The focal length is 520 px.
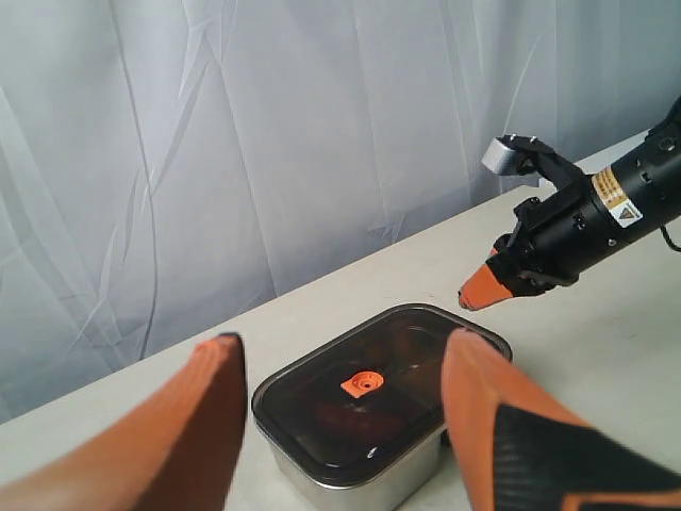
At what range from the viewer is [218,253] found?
2.608 ft

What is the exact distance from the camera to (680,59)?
129.4 centimetres

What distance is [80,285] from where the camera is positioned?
2.293 ft

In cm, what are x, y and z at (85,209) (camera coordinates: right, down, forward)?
(-32.8, -2.8, 68.2)

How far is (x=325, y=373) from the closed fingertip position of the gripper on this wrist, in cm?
40.7

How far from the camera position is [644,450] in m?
0.446

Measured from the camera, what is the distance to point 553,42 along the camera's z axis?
3.517ft

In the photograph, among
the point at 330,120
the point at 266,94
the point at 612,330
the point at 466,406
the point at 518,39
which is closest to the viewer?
the point at 466,406

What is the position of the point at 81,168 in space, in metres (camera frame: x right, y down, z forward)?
(-0.326, -0.079, 0.668)

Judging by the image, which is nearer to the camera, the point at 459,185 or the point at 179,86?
the point at 179,86

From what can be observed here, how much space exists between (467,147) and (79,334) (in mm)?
744

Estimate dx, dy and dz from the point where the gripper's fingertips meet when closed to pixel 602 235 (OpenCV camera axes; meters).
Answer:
(0.203, -0.028, 0.291)

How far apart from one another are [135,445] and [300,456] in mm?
373

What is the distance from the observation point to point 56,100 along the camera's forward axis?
63.2 cm

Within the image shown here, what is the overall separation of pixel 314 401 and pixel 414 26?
26.31 inches

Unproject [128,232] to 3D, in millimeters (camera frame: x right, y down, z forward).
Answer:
(-288, 2, 718)

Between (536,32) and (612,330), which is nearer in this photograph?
(612,330)

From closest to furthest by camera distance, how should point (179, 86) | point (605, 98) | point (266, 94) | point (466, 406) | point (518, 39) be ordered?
point (466, 406) → point (179, 86) → point (266, 94) → point (518, 39) → point (605, 98)

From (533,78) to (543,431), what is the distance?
1.112 meters

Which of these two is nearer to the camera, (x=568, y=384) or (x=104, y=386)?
(x=568, y=384)

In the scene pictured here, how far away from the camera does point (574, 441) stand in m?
0.074

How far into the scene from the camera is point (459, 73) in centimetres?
97.0

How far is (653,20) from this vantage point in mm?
1230

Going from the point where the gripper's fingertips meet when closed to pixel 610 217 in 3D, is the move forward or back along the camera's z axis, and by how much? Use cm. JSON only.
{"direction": "forward", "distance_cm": 28.3}

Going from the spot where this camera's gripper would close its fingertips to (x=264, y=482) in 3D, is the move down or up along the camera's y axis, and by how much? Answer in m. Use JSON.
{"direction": "down", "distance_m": 0.193}

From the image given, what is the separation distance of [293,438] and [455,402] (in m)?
0.358
